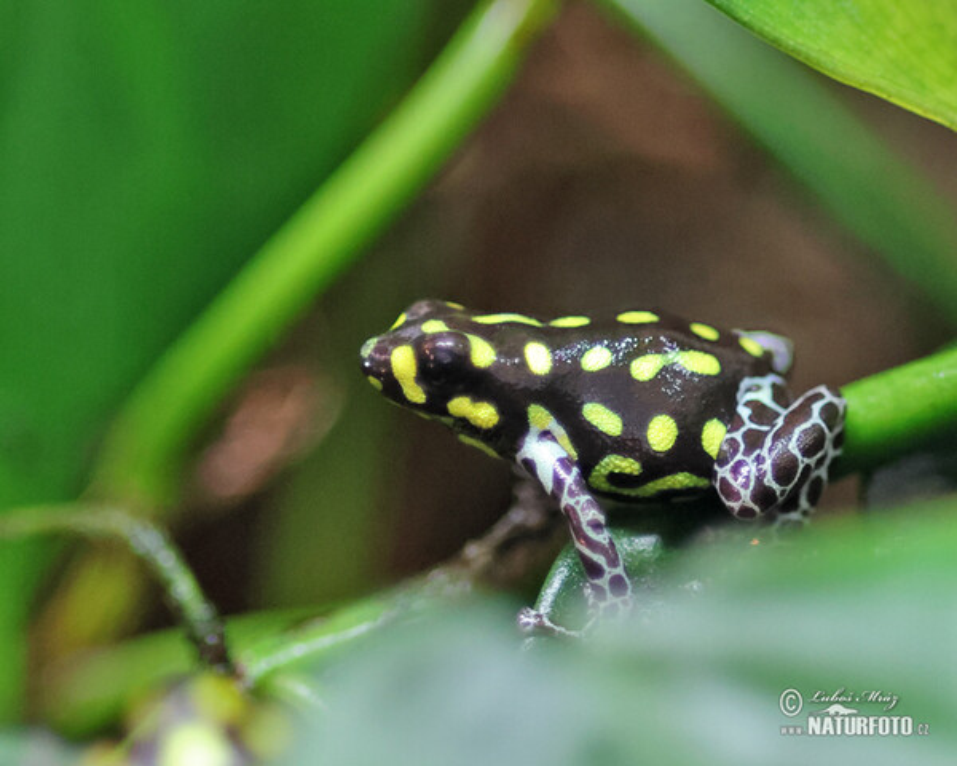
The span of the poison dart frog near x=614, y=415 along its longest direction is 0.7 in.
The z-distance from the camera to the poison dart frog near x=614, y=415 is 2.2 in.
